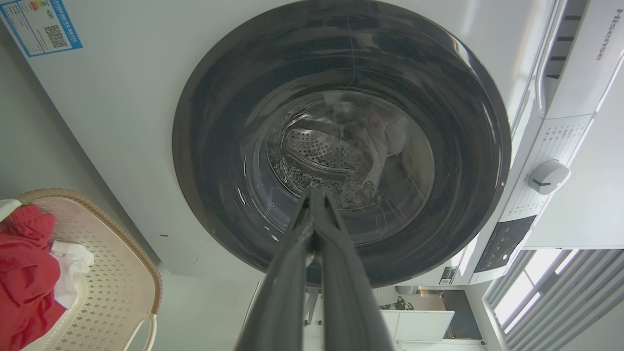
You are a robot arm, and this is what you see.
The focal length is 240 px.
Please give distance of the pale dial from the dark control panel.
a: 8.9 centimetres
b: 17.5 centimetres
b
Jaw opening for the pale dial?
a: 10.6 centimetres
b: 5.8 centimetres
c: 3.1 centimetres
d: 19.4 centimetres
b
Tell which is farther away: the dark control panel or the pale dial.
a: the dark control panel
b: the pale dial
a
